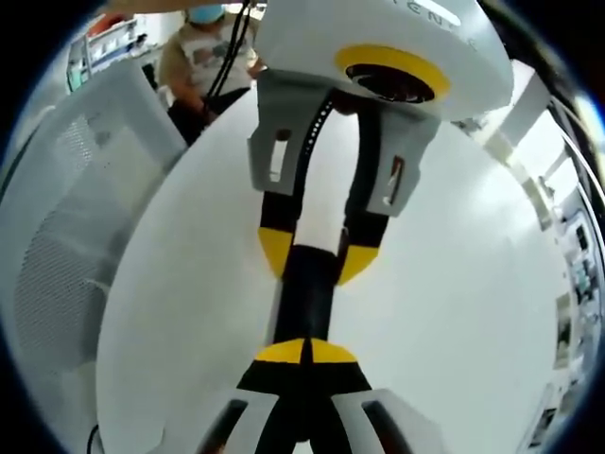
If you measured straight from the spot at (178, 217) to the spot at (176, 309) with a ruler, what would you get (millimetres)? Around 86 millimetres, point to point.
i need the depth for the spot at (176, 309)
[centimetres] 13.0 centimetres, roughly.
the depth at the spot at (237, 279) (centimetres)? 14.9 centimetres or so.
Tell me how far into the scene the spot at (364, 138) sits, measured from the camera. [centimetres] The depth is 9.3 centimetres.
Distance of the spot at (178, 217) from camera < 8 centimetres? No
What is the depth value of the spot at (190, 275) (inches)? Around 5.6 inches.
